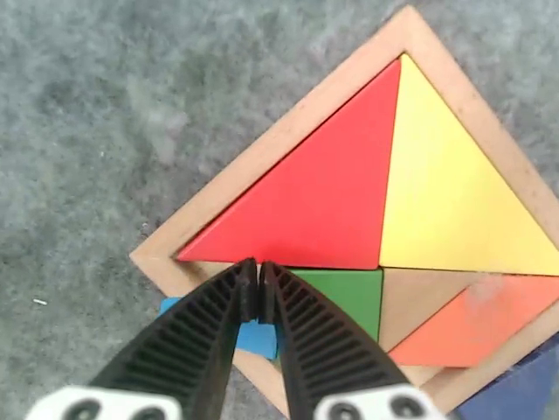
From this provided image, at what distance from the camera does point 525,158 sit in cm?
13.1

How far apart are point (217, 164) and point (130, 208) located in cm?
3.4

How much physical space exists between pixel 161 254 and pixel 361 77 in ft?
0.287

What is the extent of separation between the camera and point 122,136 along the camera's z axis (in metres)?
0.134

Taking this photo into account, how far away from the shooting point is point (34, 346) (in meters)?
0.147

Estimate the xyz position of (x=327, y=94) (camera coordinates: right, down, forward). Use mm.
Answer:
(13, -37, 126)

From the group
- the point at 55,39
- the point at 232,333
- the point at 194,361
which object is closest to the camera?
the point at 194,361

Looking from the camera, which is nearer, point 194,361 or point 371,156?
point 194,361

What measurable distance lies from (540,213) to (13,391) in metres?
0.203

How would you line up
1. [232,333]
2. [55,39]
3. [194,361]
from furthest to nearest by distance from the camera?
[55,39] > [232,333] > [194,361]

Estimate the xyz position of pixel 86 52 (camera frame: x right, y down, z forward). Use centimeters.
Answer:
(-6.6, -5.2, 13.0)

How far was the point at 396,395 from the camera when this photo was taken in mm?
76

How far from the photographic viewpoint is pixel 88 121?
0.133 m

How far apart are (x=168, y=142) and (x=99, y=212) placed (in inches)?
1.38

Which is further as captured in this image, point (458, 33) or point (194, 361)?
point (458, 33)

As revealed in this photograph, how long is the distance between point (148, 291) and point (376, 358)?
91mm

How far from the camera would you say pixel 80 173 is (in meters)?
0.136

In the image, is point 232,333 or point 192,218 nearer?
point 232,333

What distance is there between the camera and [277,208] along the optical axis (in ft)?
0.430

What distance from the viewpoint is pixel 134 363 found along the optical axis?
83mm

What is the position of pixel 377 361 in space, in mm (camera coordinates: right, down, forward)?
(20, 33, 87)

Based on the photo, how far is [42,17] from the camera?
0.417 feet

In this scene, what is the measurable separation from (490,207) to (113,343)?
0.143 meters
